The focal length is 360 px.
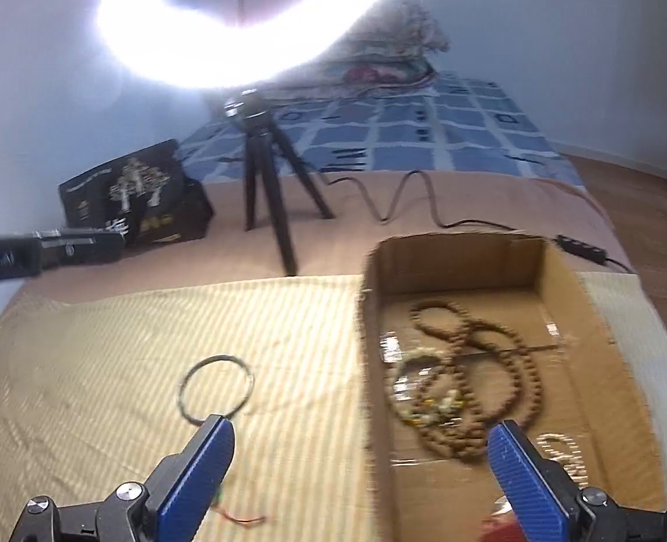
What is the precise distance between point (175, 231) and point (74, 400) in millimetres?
264

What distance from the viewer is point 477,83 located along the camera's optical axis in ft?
3.95

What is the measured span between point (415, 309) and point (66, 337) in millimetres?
424

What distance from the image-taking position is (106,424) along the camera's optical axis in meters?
0.27

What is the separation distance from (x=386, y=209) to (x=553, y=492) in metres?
0.43

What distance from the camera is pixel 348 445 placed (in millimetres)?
231

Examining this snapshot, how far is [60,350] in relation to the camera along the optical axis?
1.139 ft

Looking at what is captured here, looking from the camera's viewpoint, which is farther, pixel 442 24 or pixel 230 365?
pixel 442 24

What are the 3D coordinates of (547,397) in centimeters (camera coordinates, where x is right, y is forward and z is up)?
(16.5, 22.8, -9.3)

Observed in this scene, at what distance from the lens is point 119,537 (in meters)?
0.05

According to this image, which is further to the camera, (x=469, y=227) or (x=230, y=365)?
(x=469, y=227)

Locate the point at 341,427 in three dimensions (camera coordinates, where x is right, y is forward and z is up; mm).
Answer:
(5, 243, -113)

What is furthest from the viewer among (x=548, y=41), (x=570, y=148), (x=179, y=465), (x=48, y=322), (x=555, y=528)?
(x=570, y=148)

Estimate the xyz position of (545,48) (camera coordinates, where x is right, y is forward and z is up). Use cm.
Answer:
(87.1, 112.9, 100.5)

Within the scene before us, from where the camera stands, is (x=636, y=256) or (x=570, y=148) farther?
(x=570, y=148)

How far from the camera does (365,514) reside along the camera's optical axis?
19.2 cm

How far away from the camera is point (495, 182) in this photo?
1.642 feet

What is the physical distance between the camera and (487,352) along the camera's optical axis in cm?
26.7

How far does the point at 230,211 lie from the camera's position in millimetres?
531

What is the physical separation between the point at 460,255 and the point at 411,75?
89.4 centimetres

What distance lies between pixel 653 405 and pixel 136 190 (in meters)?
0.64

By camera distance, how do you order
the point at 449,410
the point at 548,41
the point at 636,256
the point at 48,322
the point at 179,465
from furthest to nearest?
the point at 548,41
the point at 636,256
the point at 48,322
the point at 449,410
the point at 179,465

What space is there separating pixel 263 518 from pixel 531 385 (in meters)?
0.22
